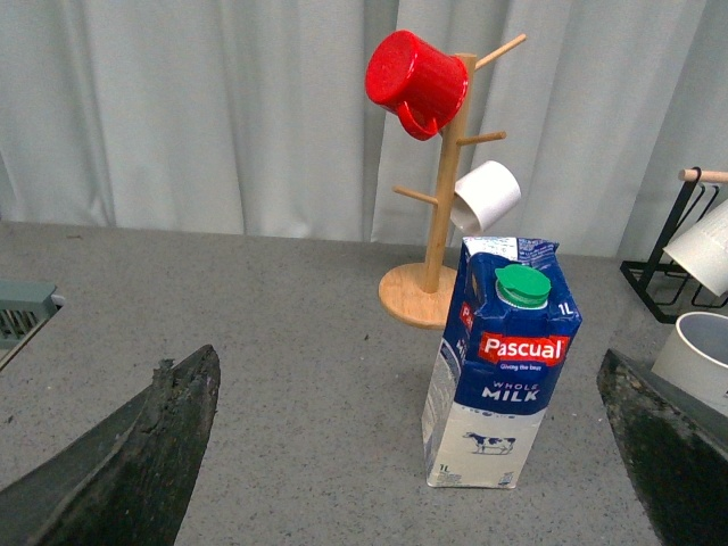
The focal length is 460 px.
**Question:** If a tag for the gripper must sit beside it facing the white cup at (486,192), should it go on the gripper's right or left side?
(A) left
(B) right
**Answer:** B

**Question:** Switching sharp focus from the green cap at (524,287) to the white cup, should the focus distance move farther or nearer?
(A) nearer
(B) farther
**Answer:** B

